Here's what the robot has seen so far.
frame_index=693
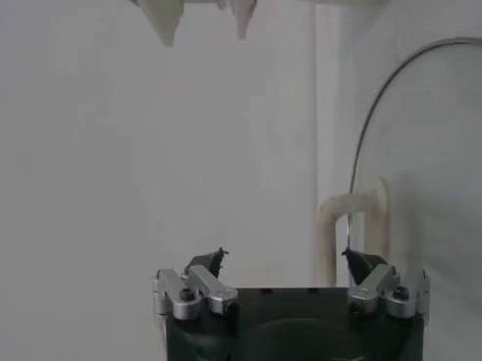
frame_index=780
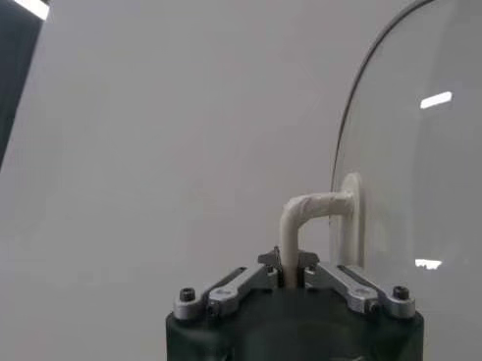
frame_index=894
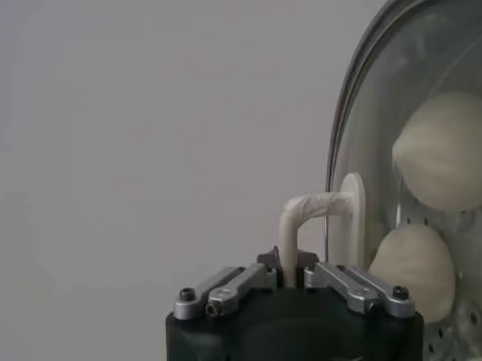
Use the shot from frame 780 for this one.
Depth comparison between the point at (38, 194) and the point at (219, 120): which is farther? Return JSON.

{"result": "point at (38, 194)"}

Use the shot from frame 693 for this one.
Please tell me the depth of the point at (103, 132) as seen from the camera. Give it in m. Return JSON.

{"result_m": 0.541}

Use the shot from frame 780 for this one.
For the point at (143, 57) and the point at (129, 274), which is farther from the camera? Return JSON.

{"result": "point at (143, 57)"}

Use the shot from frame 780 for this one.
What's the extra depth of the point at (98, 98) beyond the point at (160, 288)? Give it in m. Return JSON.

{"result_m": 0.152}

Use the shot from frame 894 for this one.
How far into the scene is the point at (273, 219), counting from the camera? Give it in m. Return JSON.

{"result_m": 0.506}

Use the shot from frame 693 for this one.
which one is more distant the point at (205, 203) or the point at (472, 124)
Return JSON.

{"result": "point at (205, 203)"}

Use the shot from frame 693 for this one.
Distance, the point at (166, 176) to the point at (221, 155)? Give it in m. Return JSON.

{"result_m": 0.098}

